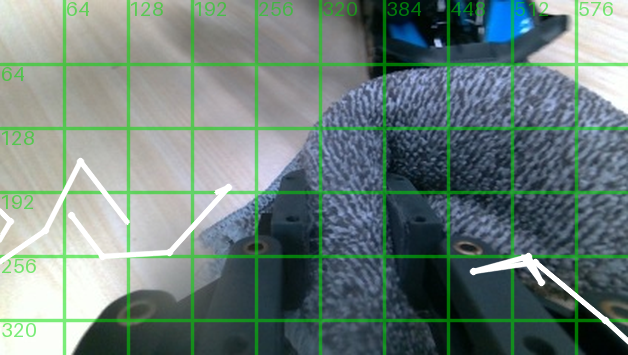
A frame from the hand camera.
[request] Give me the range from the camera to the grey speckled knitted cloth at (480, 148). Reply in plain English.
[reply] Close to 0.087 metres.
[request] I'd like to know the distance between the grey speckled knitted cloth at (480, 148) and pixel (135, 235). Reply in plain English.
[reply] My estimate is 0.129 metres.
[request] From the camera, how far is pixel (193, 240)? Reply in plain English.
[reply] Close to 0.126 metres.
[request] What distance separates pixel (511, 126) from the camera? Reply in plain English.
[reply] 0.084 metres, roughly.
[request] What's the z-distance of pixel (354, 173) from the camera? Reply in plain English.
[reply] Roughly 0.089 metres from the viewpoint.
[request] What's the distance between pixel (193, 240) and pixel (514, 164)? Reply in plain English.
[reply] My estimate is 0.112 metres.
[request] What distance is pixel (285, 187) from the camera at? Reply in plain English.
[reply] 0.090 metres from the camera.
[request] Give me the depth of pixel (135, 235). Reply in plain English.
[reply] It's roughly 0.130 metres from the lens.
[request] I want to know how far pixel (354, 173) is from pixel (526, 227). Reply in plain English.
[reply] Somewhere around 0.047 metres.
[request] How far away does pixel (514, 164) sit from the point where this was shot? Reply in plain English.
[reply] Close to 0.084 metres.
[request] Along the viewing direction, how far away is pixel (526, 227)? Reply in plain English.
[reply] About 0.084 metres.
